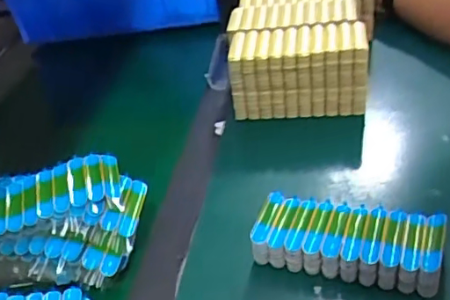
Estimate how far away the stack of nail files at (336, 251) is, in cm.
47.4
